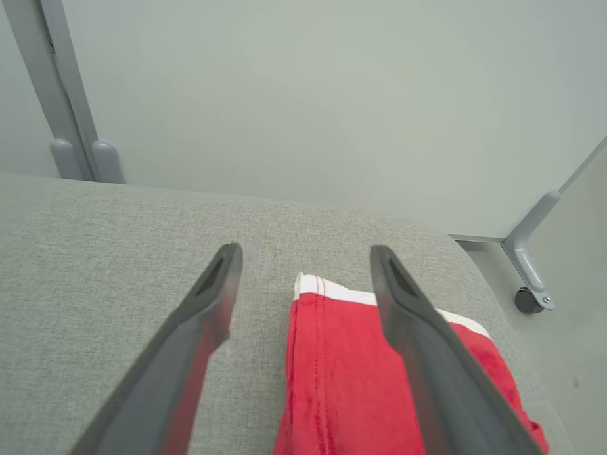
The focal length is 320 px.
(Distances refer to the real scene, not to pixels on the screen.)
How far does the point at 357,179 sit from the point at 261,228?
0.395 m

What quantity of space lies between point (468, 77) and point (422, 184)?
0.220 m

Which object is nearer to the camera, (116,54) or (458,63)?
(116,54)

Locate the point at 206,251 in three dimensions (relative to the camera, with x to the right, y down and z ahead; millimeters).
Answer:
(-82, 21, 272)

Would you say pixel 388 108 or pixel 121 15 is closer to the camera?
pixel 121 15

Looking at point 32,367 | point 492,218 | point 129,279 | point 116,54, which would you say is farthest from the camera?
point 492,218

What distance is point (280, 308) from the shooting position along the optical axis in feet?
0.814

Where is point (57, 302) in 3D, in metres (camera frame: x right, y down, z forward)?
(-0.167, 0.051, 0.212)

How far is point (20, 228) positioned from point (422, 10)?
0.548 meters

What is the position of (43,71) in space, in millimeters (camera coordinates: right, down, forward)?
(-401, -240, 472)

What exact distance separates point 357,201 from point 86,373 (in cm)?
59.3

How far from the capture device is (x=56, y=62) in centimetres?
46.7

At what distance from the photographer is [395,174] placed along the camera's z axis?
66.2 centimetres

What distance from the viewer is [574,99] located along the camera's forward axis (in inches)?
22.51

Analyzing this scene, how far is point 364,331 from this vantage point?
207mm

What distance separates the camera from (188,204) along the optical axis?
1.054 feet

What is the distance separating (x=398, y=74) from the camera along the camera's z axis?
520 mm

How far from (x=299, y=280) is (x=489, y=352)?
14.0cm

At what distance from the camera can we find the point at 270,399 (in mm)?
201

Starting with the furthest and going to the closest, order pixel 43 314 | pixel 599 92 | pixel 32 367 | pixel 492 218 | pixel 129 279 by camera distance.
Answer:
pixel 492 218 > pixel 599 92 > pixel 129 279 > pixel 43 314 > pixel 32 367

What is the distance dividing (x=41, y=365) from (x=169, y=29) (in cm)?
45.2

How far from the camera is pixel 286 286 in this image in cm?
26.5

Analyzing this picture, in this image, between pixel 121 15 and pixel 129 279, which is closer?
pixel 129 279
